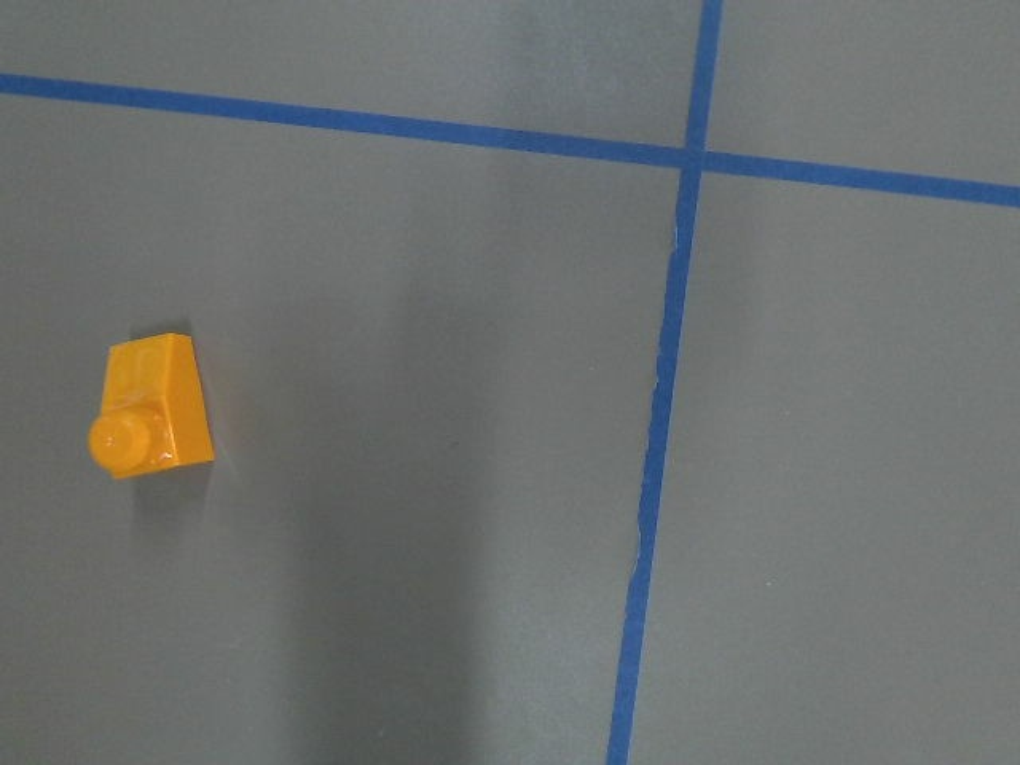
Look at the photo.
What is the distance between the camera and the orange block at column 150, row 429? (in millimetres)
318 millimetres
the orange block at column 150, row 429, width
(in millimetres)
49 millimetres
